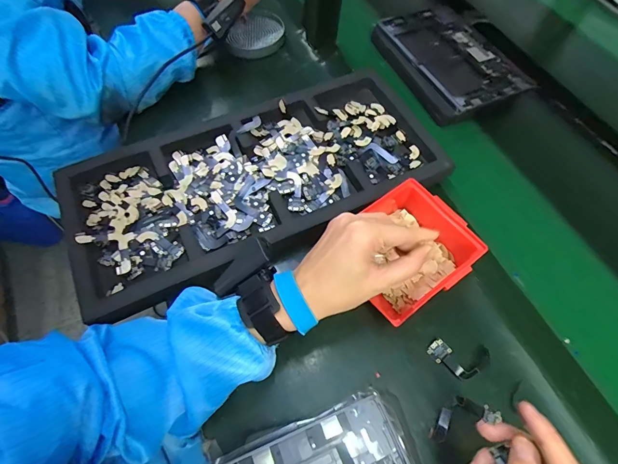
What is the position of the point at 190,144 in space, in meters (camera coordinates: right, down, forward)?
(-0.168, -0.124, 0.502)

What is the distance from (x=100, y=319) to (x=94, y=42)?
1.281 ft

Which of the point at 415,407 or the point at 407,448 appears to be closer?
the point at 407,448

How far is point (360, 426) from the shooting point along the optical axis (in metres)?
0.34

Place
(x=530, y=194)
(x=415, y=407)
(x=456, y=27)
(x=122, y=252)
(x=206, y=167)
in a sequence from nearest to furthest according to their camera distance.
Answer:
(x=415, y=407) → (x=122, y=252) → (x=206, y=167) → (x=530, y=194) → (x=456, y=27)

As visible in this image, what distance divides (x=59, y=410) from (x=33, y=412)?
0.02 metres

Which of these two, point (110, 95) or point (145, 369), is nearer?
point (145, 369)

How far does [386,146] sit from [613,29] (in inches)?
28.59

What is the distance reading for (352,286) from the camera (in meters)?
0.31

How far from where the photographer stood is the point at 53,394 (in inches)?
10.41

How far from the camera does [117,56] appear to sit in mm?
501

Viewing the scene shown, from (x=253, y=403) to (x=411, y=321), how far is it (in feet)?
0.64

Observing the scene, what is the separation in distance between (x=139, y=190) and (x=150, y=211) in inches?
1.41

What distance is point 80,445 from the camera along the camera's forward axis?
0.955ft

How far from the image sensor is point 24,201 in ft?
2.63

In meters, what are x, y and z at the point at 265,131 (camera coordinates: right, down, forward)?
(-0.065, -0.150, 0.529)

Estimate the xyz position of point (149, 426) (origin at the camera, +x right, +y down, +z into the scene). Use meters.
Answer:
(-0.148, 0.180, 0.329)

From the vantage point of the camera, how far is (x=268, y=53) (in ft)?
2.04

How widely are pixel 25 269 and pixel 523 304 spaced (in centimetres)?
148.1

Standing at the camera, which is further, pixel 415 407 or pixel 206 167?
pixel 206 167

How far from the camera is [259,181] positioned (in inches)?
18.83

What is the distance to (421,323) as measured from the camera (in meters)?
0.41

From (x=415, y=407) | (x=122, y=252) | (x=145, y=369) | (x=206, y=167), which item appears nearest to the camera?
(x=145, y=369)
